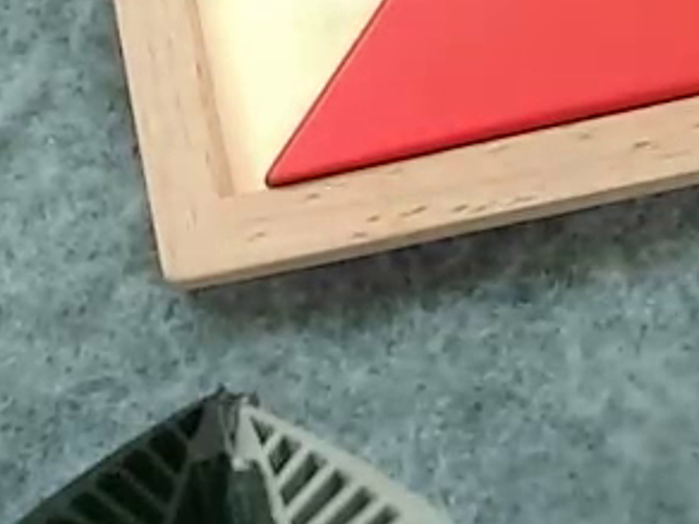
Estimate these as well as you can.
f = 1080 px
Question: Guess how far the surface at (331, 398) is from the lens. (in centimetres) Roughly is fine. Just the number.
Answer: 14

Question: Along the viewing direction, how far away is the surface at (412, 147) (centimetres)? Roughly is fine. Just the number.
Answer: 13

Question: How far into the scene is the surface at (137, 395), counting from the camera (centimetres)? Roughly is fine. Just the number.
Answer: 14

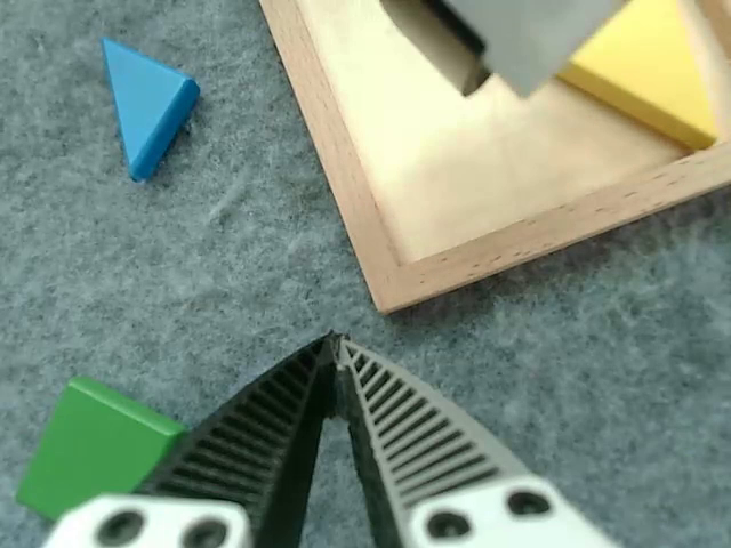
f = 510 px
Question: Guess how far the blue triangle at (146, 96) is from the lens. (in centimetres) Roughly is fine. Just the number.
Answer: 15

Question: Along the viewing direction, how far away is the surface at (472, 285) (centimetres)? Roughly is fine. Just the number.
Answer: 14

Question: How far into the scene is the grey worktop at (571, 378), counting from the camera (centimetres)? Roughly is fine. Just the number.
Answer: 13

